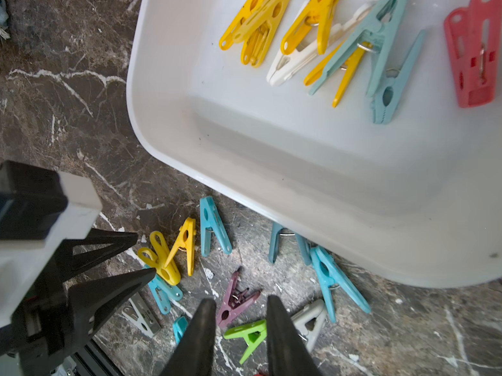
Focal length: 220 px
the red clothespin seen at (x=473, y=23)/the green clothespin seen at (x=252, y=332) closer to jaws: The green clothespin
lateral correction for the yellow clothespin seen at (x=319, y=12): Right
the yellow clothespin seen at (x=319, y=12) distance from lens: 14.8 cm
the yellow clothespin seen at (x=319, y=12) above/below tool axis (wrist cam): Up: 12.1 cm
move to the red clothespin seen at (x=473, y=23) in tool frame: Right: 12.3 cm, then up: 10.8 cm, then forward: 7.7 cm
